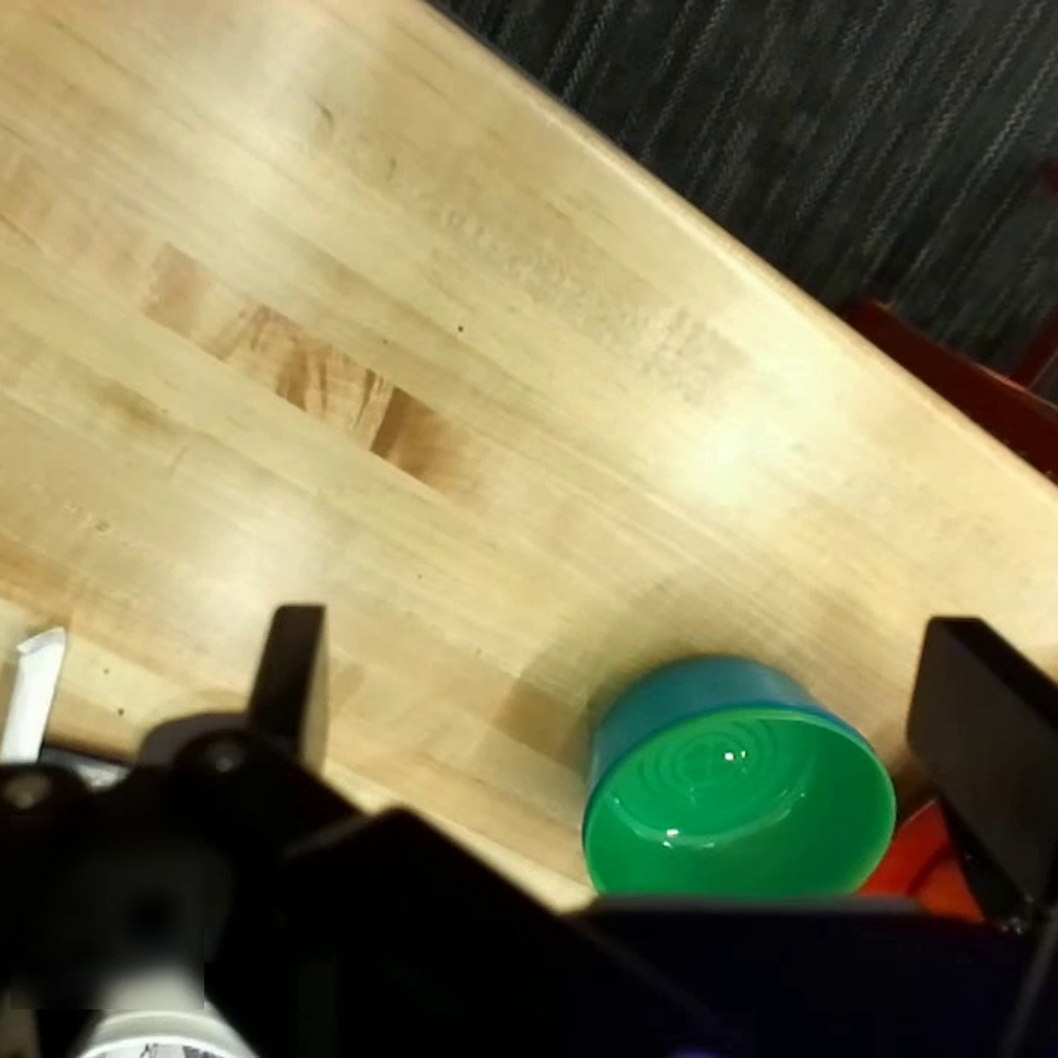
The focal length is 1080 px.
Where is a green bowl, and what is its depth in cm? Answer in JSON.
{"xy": [736, 810], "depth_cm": 46.7}
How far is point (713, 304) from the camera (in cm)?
36.9
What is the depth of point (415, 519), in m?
0.405
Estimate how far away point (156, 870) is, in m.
0.110
